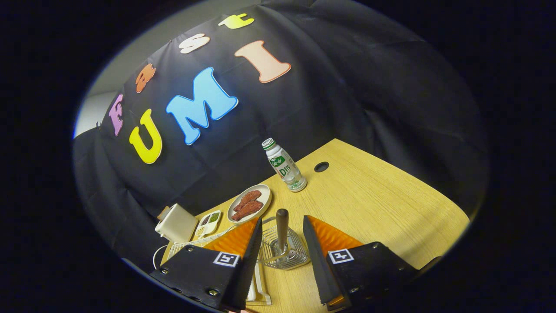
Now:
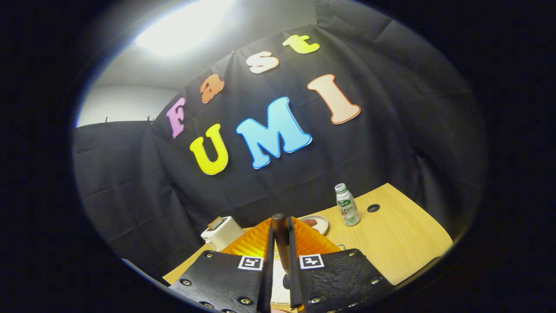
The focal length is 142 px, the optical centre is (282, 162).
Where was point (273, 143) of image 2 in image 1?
[200, 113]
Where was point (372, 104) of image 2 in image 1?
[305, 61]
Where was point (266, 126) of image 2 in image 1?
[192, 98]
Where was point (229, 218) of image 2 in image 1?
[175, 205]
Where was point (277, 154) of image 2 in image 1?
[206, 124]
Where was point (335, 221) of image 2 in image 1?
[280, 189]
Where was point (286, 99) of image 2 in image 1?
[210, 68]
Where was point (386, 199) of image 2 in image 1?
[337, 155]
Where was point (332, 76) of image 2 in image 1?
[261, 42]
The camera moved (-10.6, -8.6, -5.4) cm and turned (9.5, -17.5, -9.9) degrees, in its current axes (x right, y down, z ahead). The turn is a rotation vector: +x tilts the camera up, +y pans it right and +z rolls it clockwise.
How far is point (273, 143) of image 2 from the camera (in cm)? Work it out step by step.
In image 1: (200, 113)
Lens distortion: too large to triangulate
Estimated depth ≈ 72.3 cm
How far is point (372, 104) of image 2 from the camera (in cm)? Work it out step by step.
In image 1: (305, 61)
Lens distortion: too large to triangulate
Estimated depth ≈ 56.4 cm
